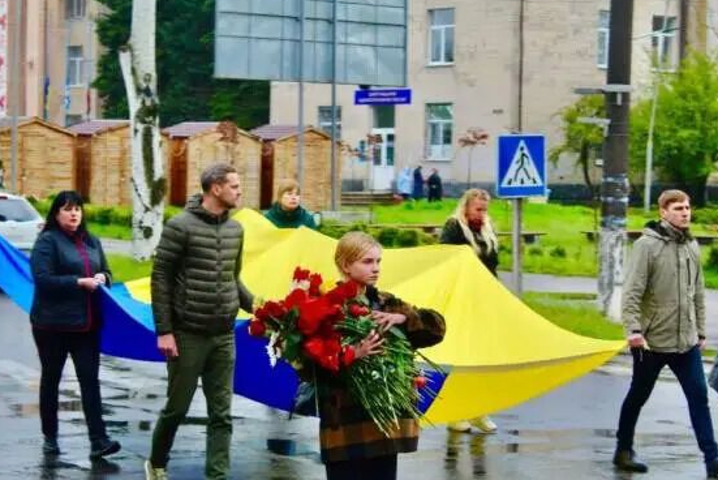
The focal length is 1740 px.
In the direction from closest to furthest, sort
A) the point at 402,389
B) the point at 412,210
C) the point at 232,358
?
the point at 402,389 < the point at 232,358 < the point at 412,210

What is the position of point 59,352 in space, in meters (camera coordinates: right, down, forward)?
(-1.97, 0.74, 11.43)

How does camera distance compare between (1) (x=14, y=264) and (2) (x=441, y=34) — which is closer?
(1) (x=14, y=264)

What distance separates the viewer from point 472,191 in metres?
13.3

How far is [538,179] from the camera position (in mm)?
21664

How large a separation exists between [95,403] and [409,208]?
146 feet

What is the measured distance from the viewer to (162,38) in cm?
7753

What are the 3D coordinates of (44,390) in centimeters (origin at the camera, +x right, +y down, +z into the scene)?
(-209, 100, 1155)

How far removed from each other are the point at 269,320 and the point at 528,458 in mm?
4648

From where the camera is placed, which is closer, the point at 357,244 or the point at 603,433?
the point at 357,244

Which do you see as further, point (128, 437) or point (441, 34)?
point (441, 34)

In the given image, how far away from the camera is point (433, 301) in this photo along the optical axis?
11.9m

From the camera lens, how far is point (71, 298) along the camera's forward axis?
11263mm

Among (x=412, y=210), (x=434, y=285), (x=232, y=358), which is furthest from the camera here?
(x=412, y=210)

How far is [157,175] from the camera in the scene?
3165cm

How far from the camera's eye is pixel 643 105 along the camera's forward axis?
58.8m

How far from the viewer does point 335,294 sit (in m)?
7.67

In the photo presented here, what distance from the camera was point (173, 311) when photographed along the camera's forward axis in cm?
969

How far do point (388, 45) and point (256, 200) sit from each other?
808 inches

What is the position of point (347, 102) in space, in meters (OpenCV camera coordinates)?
(-0.44, -5.17, 65.43)

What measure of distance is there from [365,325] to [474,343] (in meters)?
3.97

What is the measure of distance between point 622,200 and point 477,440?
8651 mm

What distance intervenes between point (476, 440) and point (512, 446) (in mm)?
351
